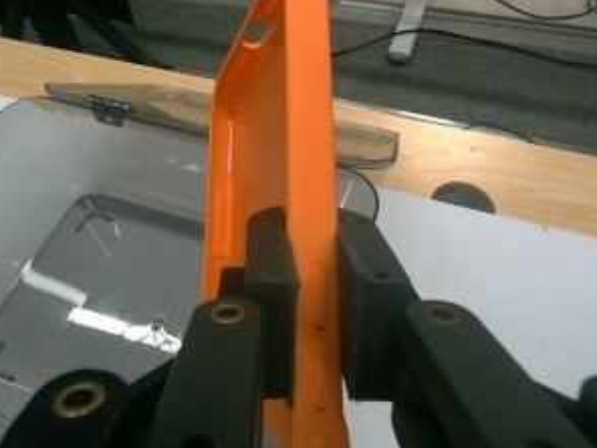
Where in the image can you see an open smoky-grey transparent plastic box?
(23, 275)

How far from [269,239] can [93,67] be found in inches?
18.15

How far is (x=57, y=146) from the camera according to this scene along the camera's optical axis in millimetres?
313

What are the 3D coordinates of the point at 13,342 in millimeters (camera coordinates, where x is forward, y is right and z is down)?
(274, -187, 78)

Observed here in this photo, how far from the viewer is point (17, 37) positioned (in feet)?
4.187

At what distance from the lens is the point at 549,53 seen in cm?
146.2

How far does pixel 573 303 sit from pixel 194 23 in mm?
1583

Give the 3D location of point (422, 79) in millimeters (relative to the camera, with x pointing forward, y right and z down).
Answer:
(1387, 382, -448)

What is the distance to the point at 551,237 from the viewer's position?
0.322 m

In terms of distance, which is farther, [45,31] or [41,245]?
[45,31]

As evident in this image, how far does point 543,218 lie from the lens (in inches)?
14.00

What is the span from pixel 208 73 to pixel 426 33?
0.745m

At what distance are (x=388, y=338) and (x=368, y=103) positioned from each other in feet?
4.356

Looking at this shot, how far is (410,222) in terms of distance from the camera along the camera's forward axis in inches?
12.89

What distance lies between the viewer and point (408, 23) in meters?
1.467

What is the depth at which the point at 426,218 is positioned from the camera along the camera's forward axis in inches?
12.96

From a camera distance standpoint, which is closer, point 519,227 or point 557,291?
point 557,291

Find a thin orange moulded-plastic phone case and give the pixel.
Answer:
(275, 164)
